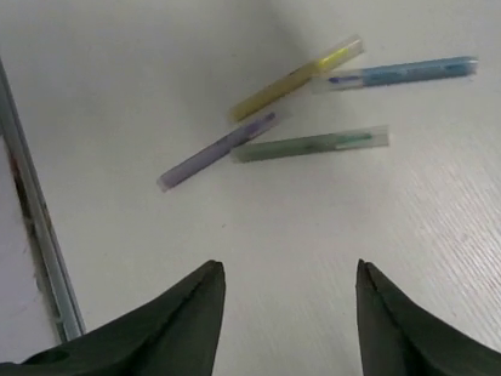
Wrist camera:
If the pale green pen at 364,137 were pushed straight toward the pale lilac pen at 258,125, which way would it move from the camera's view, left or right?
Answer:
Left.
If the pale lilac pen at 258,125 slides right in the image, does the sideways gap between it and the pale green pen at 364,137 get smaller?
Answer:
Yes.
